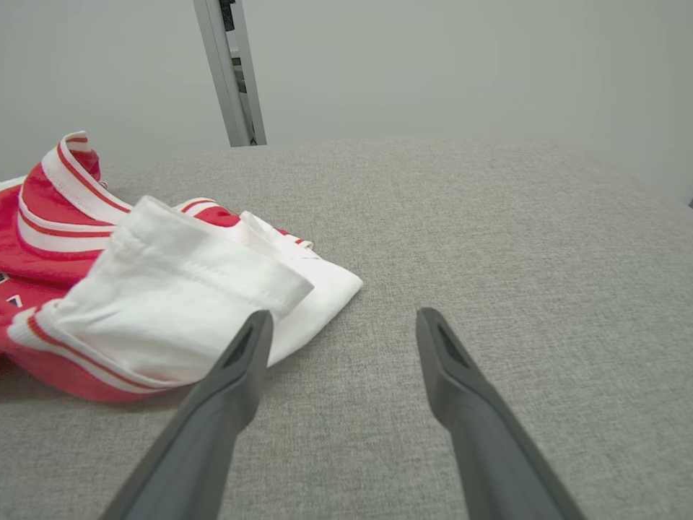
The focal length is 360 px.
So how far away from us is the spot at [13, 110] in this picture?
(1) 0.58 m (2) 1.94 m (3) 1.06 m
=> 1
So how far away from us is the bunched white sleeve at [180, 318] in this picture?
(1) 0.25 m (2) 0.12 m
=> 2
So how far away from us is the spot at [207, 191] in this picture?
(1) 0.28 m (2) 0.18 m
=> 1
